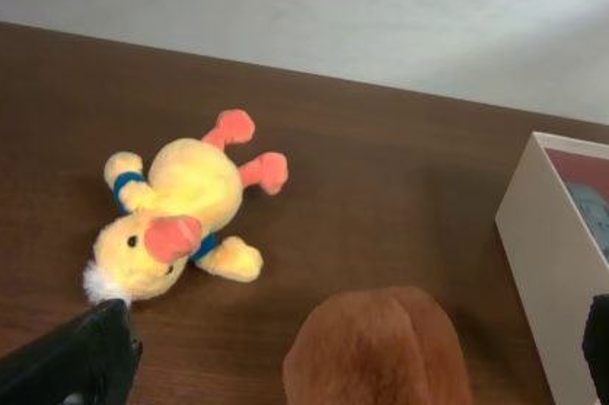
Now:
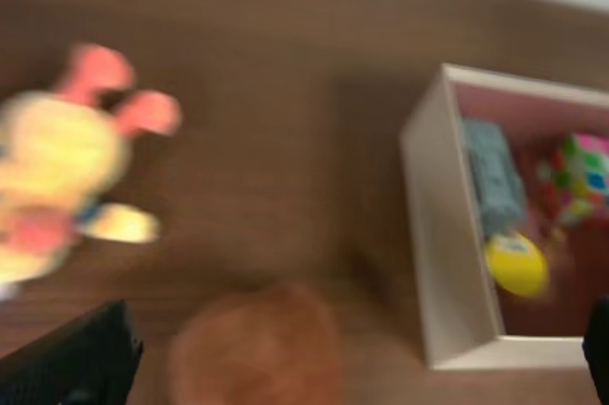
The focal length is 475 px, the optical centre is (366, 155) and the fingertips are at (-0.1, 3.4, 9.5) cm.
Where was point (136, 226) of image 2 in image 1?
[249, 260]
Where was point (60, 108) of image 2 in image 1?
[203, 146]
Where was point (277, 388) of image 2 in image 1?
[408, 350]
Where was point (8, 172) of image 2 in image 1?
[153, 193]
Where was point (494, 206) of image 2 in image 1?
[607, 245]
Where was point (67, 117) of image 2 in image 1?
[207, 152]
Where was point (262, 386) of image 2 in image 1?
[393, 349]
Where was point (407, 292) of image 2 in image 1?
[524, 355]
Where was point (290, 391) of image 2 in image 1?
[421, 356]
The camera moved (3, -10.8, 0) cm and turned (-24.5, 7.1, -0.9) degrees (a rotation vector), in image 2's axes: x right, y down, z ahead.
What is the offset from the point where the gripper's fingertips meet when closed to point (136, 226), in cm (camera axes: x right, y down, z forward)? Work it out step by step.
Match in image 1: (249, 260)
Lens distortion: small
Corrected for the turn = (249, 260) rotated by (24.5, -7.1, 0.9) degrees = (184, 51)
Shift in y = 51 - 226 = -175 px
Pixels from centre = 51 - 155 = -104 px
Depth = (focal length · move down - pixels from centre · move ahead) / shift = (475 · (-10.8) - (-104) · 0) / (-175) = (-5130 - 0) / (-175) = -5130 / (-175) = 29.3 cm
Right of the camera = (x - centre x) · depth / focal length = (136 - 366) · 29.3 / 475 = -14.2 cm
Down from the camera = (y - centre y) · depth / focal length = (226 - 155) · 29.3 / 475 = 4.4 cm
From the fingertips = (right, down, depth) - fingertips = (-14.2, 4.4, 29.3) - (-0.1, 3.4, 9.5) = (-14.1, 1.0, 19.8) cm
If I closed now, would that point be between the fingertips? no
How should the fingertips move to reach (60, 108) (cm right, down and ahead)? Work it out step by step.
Match in image 1: (203, 146)
Lens distortion: small
Corrected for the turn = (203, 146) rotated by (24.5, -7.1, 0.9) degrees = (112, -84)
Shift in y = -84 - 108 = -192 px
Pixels from centre = -84 - 155 = -239 px
Depth = (focal length · move down - pixels from centre · move ahead) / shift = (475 · (-10.8) - (-239) · 0) / (-192) = (-5130 - 0) / (-192) = -5130 / (-192) = 26.7 cm
Right of the camera ≈ -17.4 cm
Down from the camera ≈ -2.7 cm
From the fingertips = (right, down, depth) - fingertips = (-17.4, -2.7, 26.7) - (-0.1, 3.4, 9.5) = (-17.3, -6.1, 17.2) cm
If I closed now, would that point be between the fingertips? no
